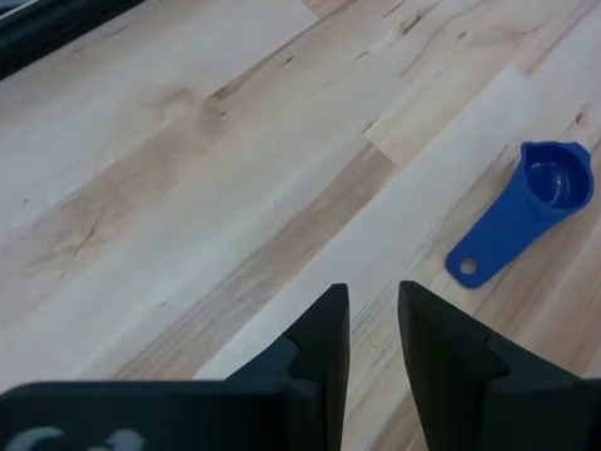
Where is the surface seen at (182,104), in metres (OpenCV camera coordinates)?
(-0.081, -0.083, 0.287)

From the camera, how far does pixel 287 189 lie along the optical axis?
0.271 meters

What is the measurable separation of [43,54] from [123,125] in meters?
0.077

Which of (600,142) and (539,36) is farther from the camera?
(539,36)

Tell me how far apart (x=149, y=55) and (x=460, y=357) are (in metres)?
0.305

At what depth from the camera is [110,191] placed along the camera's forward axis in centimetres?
26.1

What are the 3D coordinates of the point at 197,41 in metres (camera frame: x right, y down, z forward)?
(-0.075, -0.135, 0.306)

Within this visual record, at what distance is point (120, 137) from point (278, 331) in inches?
6.39

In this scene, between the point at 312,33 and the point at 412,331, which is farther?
the point at 312,33

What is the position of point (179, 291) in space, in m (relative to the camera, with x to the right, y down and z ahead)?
(-0.070, 0.038, 0.243)

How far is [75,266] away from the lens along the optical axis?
0.799 ft

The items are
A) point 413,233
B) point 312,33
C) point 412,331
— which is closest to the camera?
point 412,331

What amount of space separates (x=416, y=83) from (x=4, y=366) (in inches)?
12.55

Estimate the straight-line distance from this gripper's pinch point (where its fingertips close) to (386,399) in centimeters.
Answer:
14.8

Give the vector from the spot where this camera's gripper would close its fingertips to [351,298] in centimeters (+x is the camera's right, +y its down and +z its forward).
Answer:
(1.2, 2.5, 14.0)

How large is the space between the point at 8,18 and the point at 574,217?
411 mm

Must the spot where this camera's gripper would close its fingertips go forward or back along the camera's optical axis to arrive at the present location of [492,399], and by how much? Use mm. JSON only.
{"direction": "back", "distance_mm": 55}

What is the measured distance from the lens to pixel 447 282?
0.839 ft

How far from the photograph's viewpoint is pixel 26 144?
0.879ft

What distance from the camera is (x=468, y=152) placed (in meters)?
0.292

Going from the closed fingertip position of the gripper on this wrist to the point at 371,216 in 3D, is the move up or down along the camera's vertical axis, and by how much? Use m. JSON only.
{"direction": "up", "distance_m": 0.026}

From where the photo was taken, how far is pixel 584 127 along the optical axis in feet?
1.019

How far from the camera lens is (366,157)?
284mm

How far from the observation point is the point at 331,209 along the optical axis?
10.55 inches

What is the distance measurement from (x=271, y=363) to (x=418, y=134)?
0.264 metres

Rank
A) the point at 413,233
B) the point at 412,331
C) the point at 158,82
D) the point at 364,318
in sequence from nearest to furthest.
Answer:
the point at 412,331
the point at 364,318
the point at 413,233
the point at 158,82

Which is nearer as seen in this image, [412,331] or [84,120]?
[412,331]
